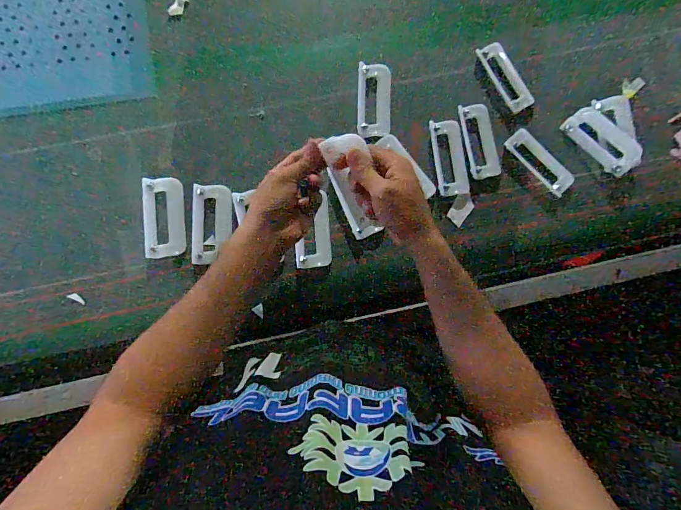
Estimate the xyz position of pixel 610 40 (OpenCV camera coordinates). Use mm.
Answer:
(460, -365, 632)

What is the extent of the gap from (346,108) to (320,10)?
0.180m

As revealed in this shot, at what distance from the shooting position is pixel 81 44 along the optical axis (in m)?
0.603

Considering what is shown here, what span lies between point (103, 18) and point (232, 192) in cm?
36.8

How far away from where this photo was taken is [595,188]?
0.591 metres

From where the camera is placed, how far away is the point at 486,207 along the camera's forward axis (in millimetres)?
597

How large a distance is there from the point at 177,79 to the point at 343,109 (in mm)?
279

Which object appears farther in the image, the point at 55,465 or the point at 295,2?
the point at 295,2

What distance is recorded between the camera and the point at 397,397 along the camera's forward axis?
0.353 metres

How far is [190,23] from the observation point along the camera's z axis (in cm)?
61.5

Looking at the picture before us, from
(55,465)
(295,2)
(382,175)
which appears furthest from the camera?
(295,2)

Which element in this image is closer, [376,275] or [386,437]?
[386,437]

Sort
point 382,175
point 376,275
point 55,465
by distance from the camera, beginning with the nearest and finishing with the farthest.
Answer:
point 55,465 → point 382,175 → point 376,275

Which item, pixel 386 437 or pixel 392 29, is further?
pixel 392 29

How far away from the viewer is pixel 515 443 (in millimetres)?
371

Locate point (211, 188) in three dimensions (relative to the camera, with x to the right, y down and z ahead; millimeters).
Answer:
(-200, -104, 575)

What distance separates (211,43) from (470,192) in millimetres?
489

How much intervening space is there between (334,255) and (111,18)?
0.535 metres

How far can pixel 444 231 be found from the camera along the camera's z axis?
0.596m

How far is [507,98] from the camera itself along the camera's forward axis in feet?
1.996

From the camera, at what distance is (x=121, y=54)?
23.97 inches

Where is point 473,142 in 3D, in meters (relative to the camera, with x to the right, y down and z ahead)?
(0.215, -0.181, 0.599)

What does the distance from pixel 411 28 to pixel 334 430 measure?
63.0cm
